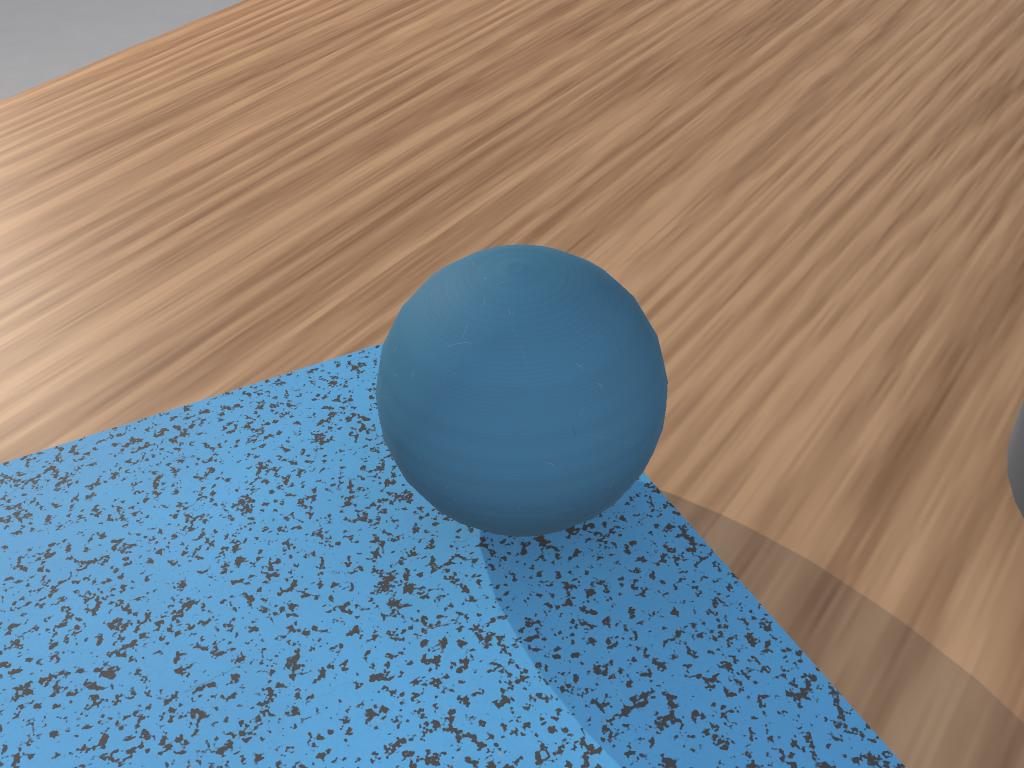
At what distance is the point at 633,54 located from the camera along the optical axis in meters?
0.416

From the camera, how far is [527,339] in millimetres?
182

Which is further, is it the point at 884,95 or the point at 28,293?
the point at 884,95

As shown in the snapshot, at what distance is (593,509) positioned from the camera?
0.196 metres

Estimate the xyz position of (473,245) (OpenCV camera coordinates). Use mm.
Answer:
(-11, -40, 308)

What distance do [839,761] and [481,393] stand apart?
0.278 feet

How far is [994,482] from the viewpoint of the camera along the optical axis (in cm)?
22.4

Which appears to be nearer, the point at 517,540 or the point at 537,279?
the point at 537,279

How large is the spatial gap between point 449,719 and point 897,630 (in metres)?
0.083

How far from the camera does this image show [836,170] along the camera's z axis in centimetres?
33.5

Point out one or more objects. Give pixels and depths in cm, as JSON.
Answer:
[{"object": "ball", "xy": [521, 390], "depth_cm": 18.0}]

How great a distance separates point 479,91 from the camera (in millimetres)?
394

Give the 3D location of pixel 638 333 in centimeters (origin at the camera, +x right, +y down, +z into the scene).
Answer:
(2.3, -0.9, 19.3)

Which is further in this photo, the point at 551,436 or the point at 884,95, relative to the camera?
the point at 884,95

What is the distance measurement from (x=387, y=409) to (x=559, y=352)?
3.6cm

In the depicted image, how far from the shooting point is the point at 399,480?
9.11 inches

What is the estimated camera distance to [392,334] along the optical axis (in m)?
0.198

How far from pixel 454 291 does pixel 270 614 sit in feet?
0.236
